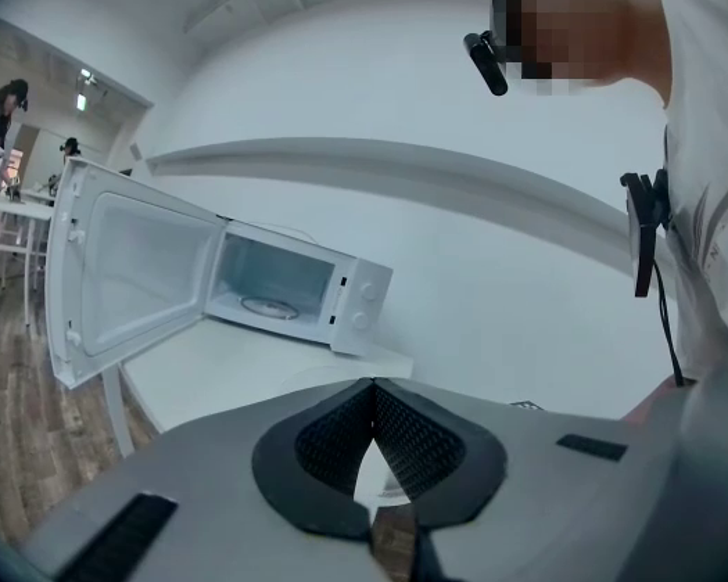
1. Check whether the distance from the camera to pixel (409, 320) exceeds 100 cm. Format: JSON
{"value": false}
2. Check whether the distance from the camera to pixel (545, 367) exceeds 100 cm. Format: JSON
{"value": false}
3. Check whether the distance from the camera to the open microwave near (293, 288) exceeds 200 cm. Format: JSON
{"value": false}
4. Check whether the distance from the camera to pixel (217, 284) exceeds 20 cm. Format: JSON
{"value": true}
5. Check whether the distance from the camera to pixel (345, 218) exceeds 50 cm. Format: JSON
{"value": true}
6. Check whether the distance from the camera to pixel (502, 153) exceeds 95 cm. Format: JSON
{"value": false}
